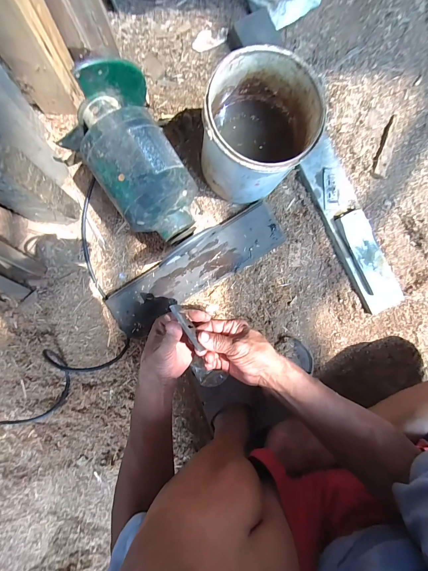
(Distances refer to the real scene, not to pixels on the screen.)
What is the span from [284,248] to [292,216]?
0.238 feet

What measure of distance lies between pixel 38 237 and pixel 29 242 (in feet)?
0.06

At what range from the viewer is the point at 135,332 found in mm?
531

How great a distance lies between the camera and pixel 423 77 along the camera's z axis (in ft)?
1.94

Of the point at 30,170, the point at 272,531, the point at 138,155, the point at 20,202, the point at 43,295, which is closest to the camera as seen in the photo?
the point at 272,531

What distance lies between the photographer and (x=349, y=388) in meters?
0.58

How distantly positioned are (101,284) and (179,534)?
457 mm

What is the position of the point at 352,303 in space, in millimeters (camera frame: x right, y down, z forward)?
(301, 38, 570)

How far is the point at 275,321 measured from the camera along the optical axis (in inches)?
22.33

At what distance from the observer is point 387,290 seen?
0.56m

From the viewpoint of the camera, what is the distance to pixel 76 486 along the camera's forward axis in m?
0.56

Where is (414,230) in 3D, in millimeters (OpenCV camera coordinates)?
(438, -119, 574)

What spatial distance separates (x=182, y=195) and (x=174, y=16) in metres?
0.46

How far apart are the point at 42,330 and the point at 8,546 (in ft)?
1.38

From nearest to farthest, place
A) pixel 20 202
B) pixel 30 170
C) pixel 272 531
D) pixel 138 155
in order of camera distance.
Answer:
1. pixel 272 531
2. pixel 138 155
3. pixel 30 170
4. pixel 20 202

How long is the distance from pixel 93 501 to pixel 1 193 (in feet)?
2.08

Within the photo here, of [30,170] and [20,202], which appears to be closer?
[30,170]

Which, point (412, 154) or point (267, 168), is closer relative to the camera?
point (267, 168)

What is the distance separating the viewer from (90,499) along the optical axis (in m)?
0.56

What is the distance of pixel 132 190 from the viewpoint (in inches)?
14.80

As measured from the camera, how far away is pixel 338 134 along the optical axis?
0.57 meters

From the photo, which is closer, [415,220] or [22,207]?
[22,207]

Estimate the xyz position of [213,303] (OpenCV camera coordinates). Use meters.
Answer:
(0.000, 0.037, 0.545)
